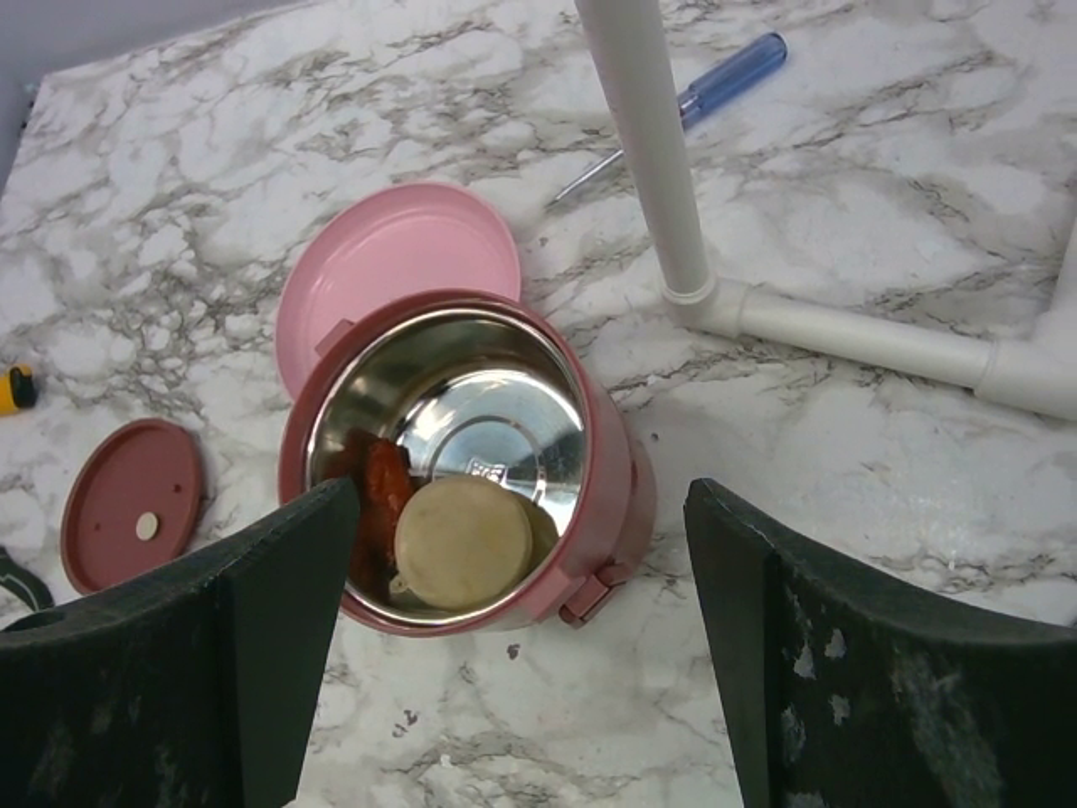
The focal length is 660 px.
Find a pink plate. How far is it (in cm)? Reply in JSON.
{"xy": [416, 236], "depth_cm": 50.3}
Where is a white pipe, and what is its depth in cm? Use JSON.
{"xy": [623, 29], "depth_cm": 20.6}
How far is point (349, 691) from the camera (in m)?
0.427
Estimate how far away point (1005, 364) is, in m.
0.327
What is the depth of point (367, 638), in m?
0.433
